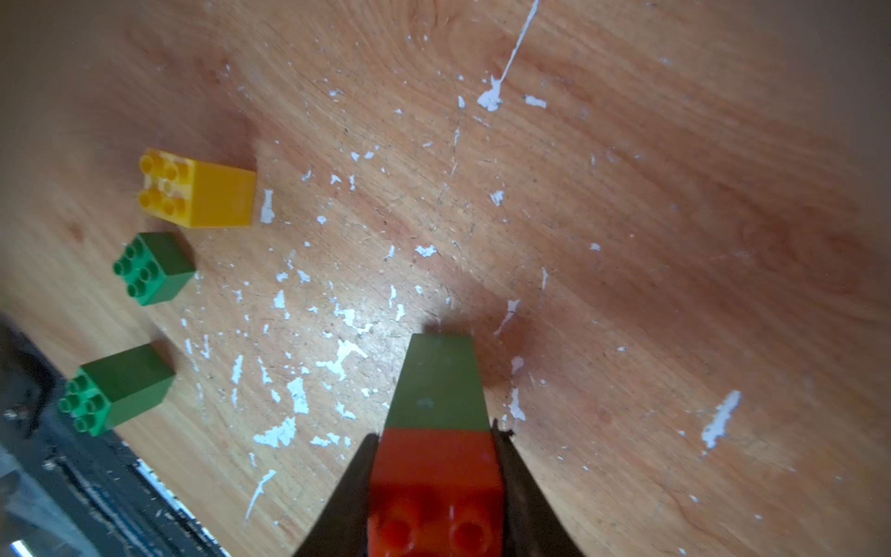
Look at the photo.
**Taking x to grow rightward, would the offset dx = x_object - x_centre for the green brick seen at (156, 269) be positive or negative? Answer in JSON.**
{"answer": "negative"}

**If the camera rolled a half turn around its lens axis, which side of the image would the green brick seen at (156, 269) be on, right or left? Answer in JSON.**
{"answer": "right"}

